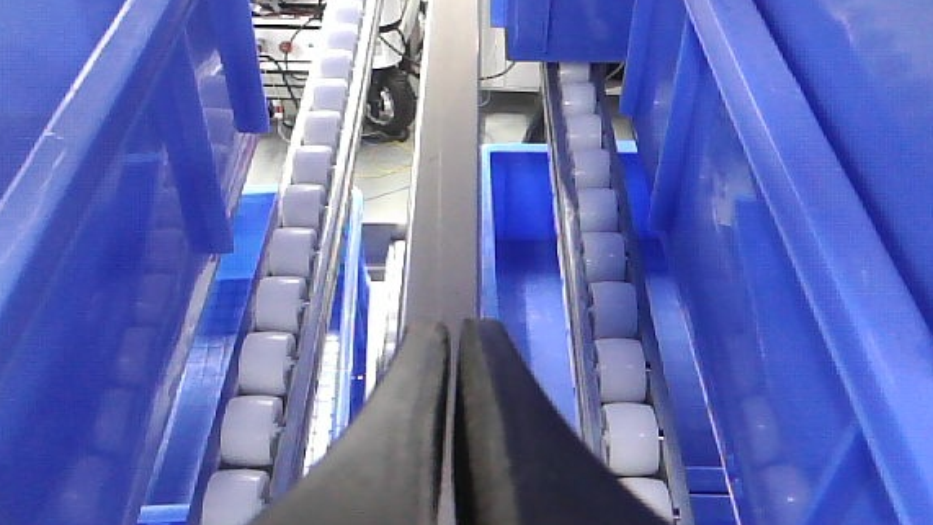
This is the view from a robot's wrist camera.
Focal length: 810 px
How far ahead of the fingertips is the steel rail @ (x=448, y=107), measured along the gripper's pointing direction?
0.383 meters
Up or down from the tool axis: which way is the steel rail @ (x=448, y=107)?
down
